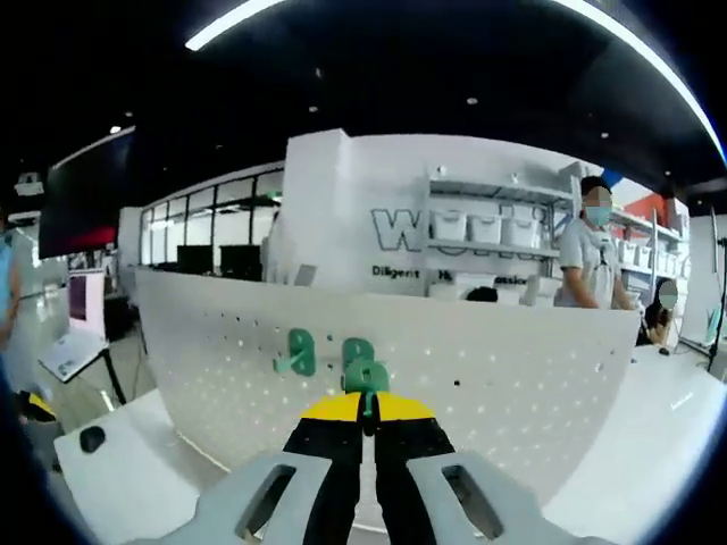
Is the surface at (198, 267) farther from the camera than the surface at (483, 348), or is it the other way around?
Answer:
The surface at (198, 267)
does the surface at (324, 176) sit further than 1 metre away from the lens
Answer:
Yep
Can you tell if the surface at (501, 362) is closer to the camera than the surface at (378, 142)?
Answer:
Yep
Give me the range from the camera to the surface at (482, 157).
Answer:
About 2.24 metres
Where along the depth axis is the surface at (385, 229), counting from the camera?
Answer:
About 2.66 metres
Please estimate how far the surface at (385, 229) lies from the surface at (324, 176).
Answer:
About 0.93 metres
